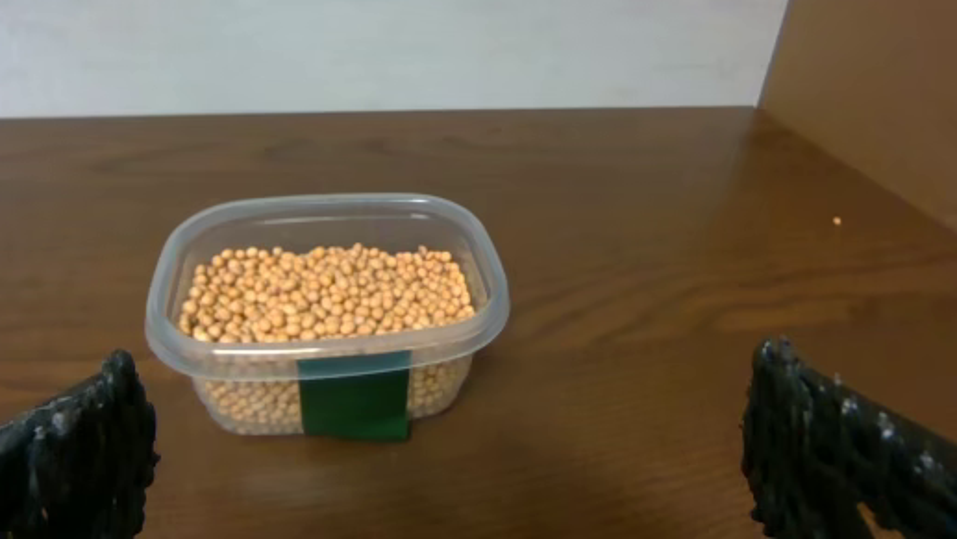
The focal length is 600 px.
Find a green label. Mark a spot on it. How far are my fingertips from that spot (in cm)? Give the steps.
Where the fingertips would meet: pixel (435, 423), depth ≈ 9.5 cm
Green label: pixel (354, 402), depth ≈ 25.9 cm
Forward = object depth − fingertip depth = 25.9 − 9.5 = 16.4 cm
Right of the fingertips ≈ -3.5 cm
Down from the fingertips ≈ 5.2 cm
Distance = √(forward² + right² + down²) = √(16.4² + (-3.5)² + 5.2²) = 17.6 cm
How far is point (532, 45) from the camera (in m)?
0.61
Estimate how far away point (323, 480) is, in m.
0.26
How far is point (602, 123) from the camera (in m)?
0.62
